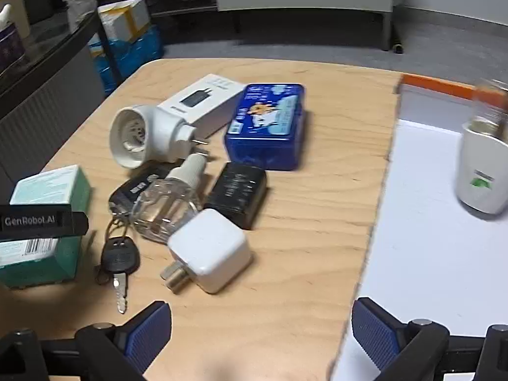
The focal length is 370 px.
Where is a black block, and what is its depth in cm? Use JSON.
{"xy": [236, 192], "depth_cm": 25.5}
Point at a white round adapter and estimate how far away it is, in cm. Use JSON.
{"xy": [146, 136], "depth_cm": 27.6}
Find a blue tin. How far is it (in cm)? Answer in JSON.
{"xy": [265, 126], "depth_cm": 28.3}
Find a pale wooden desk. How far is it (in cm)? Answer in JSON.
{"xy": [298, 226], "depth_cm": 25.6}
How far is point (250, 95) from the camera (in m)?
0.314
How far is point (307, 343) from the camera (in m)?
0.201
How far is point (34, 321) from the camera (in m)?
0.224
